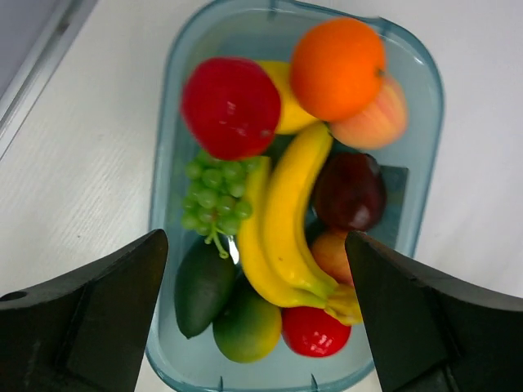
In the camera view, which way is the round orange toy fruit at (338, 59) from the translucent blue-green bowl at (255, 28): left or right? right
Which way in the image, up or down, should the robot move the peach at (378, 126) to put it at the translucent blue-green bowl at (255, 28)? up
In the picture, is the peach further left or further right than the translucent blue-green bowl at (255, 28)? right
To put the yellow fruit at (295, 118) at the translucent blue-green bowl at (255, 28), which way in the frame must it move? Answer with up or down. up
